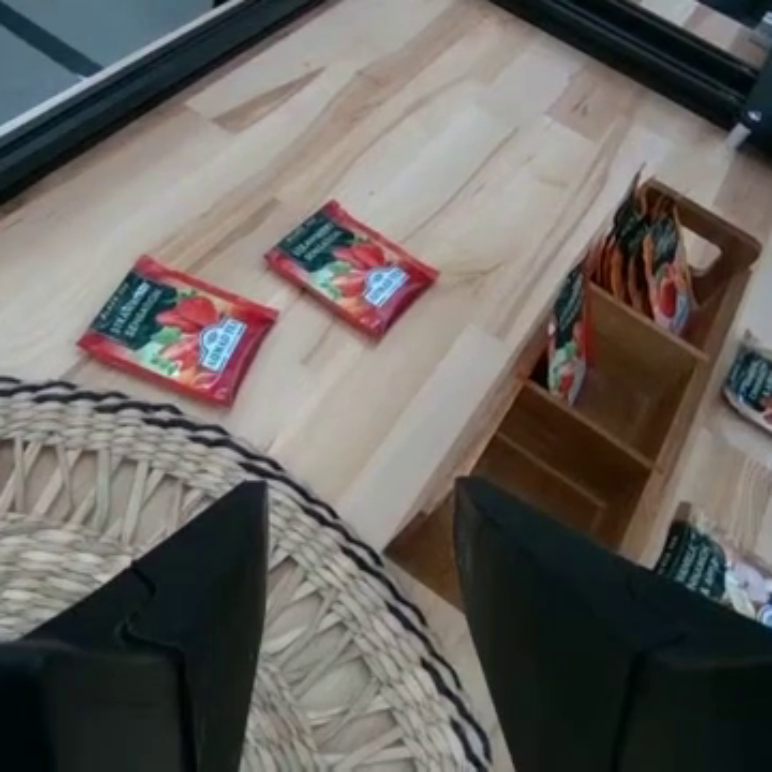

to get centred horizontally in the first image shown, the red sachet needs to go right.
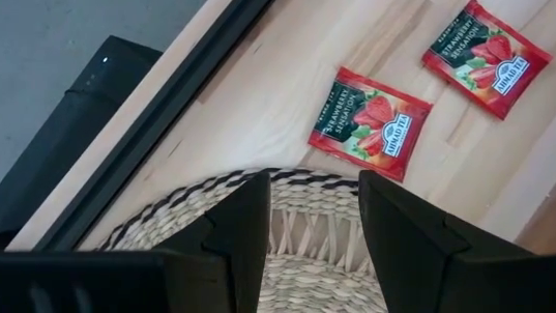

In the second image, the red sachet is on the right.
